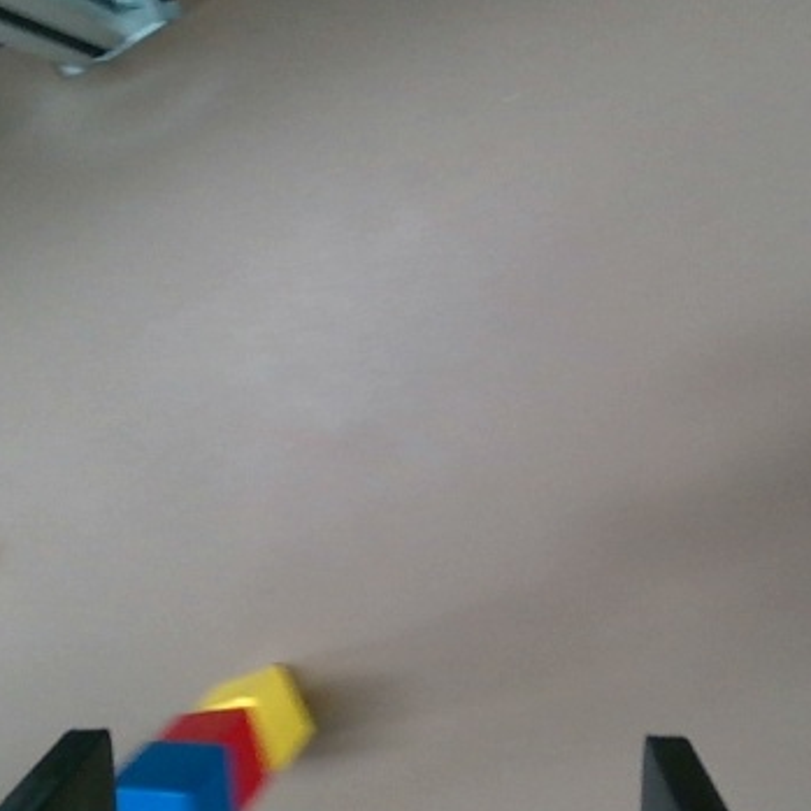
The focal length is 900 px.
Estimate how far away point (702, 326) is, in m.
0.490
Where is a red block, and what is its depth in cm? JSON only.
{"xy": [212, 728], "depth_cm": 50.4}
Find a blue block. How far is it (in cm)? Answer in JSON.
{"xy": [175, 809], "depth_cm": 42.8}
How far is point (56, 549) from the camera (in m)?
0.600
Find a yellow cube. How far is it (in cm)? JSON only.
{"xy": [268, 693], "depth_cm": 55.6}
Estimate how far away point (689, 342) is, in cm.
49.3
